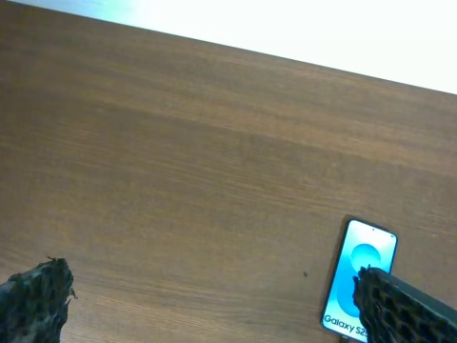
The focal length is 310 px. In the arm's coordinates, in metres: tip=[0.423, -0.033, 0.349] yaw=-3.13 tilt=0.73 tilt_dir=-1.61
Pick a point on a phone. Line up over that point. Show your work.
Phone: pixel (367, 249)
Where the gripper would land: (207, 262)
Offset right in the image ≈ 0.234 m
Offset up in the image ≈ 0.020 m
Image right, in the arm's axes = (cos(yaw), sin(yaw)) = (cos(-3.13), sin(-3.13)) = (-1.000, -0.012)
Image up, in the arm's axes = (-sin(yaw), cos(yaw)) = (0.012, -1.000)
Move = offset right × image right + offset up × image up = 0.234 × (-1.000, -0.012) + 0.020 × (0.012, -1.000) = (-0.234, -0.023) m
New position = tip + move = (0.423, -0.033) + (-0.234, -0.023) = (0.189, -0.056) m
Distance to move = √((-0.234)² + (-0.023)²) = 0.235 m
Already lined up (within 0.02 m)? 0.235 ≥ 0.02, so no
